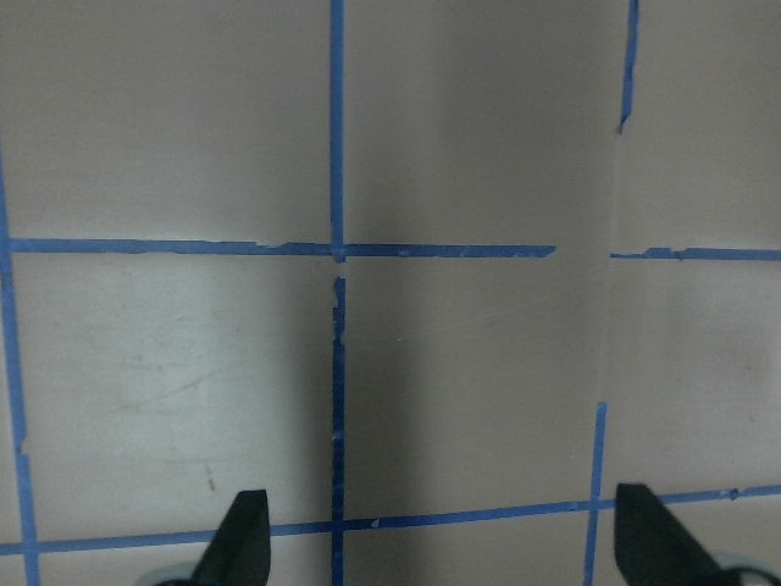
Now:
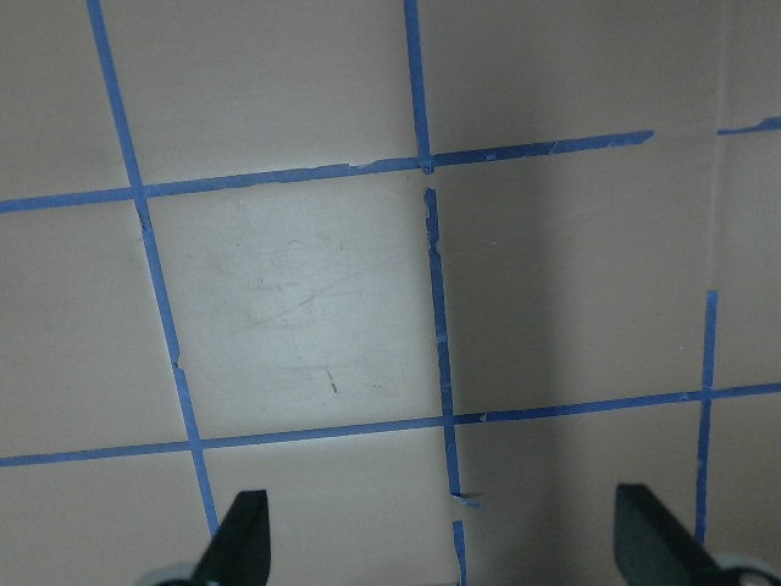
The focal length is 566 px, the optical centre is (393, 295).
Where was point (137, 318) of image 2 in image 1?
out of view
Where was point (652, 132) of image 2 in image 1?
[554, 248]
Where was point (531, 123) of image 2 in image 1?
[445, 224]
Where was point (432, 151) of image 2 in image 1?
[345, 241]
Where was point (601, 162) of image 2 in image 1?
[508, 269]
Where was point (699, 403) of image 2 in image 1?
[588, 513]
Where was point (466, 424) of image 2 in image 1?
[356, 530]
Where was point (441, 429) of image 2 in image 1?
[328, 535]
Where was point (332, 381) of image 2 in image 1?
[210, 477]
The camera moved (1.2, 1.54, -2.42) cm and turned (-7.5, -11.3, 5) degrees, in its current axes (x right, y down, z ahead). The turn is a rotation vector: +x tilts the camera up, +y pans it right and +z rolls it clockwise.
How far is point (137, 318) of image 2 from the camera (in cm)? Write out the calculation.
Same point in image 1: out of view, so can't triangulate
Depth by eye ≈ 50.3 cm
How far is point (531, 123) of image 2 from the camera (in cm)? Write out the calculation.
Same point in image 1: (445, 224)
Lens distortion: small
Without the rotation = (445, 224) rotated by (7.5, 11.3, -5) degrees = (554, 133)
Parallax in x = 554 − 531 = 23 px
Pixels from centre = 554 − 393 = 161 px
Depth = (focal length × move right − pixels from centre × move ahead) ÷ parallax = (566 × 1.2 − 161 × (-2.42)) ÷ 23 = (679.2 − (-389.62)) ÷ 23 = 1068.82 ÷ 23 = 46.5 cm
